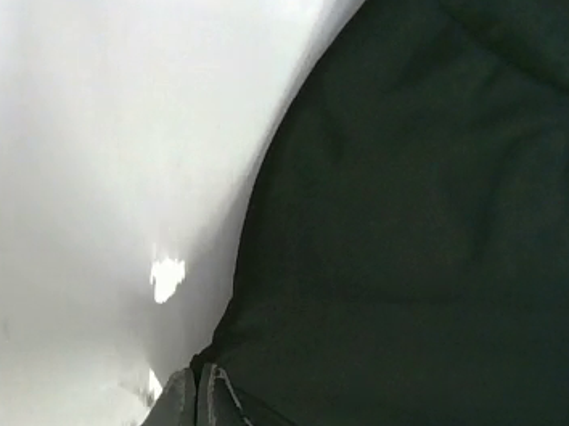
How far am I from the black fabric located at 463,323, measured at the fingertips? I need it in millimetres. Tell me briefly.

The black fabric located at 463,323 lies roughly 85mm from the fingertips.

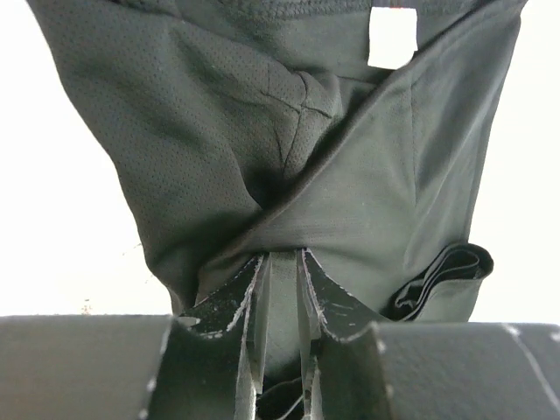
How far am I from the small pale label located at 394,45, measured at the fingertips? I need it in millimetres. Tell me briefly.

The small pale label located at 394,45 lies roughly 100mm from the fingertips.

